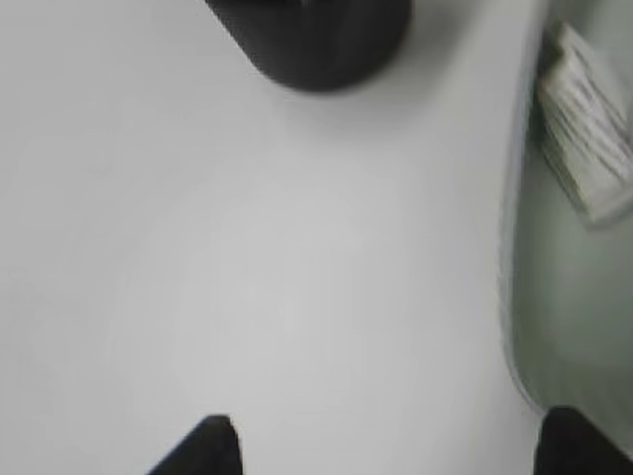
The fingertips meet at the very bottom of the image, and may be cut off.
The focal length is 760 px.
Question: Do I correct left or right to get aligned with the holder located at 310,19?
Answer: left

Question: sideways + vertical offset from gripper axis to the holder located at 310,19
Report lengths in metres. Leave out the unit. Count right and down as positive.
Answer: [-0.023, -0.056]

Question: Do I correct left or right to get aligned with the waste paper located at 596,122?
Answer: right

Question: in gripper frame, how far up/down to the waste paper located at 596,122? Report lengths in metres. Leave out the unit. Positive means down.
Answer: -0.020

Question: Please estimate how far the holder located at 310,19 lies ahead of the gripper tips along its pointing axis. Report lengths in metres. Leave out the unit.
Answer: 0.171

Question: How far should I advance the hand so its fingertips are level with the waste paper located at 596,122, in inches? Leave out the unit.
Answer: 7.1

